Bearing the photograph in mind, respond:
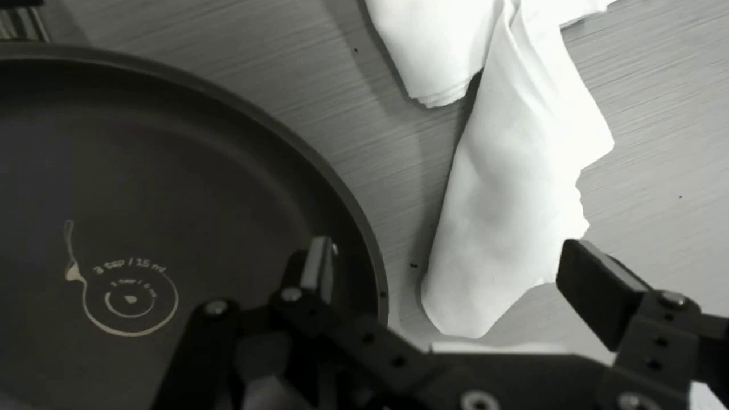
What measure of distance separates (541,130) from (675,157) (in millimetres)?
159

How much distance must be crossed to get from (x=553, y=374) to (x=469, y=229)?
8.99 inches

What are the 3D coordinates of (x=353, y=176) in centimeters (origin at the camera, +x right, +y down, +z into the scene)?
(-1.0, -2.1, 28.6)

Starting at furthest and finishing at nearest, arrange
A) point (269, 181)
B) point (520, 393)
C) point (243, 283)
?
1. point (243, 283)
2. point (269, 181)
3. point (520, 393)

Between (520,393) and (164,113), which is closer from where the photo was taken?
(520,393)

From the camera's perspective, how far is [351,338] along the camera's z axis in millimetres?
90

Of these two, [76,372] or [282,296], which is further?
[76,372]

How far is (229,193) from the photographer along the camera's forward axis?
264mm

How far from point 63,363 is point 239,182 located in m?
0.179

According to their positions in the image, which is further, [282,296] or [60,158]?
[60,158]

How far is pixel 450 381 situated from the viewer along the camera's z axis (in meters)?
0.076

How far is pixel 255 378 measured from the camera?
0.113 meters

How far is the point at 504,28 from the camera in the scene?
243 mm

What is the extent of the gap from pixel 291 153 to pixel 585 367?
17.2 centimetres

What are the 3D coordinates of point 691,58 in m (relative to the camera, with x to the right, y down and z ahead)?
(0.233, -0.107, 0.301)

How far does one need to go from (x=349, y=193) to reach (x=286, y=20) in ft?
0.345

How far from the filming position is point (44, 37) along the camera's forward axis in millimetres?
212

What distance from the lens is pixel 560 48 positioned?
255mm

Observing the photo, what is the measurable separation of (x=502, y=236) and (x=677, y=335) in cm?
21.7

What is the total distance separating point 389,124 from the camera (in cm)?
27.6

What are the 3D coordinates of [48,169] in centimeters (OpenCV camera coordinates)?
(-18.0, -2.1, 23.5)

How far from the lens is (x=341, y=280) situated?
0.951 feet

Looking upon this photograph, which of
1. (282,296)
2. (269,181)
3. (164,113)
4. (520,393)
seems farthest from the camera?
(269,181)
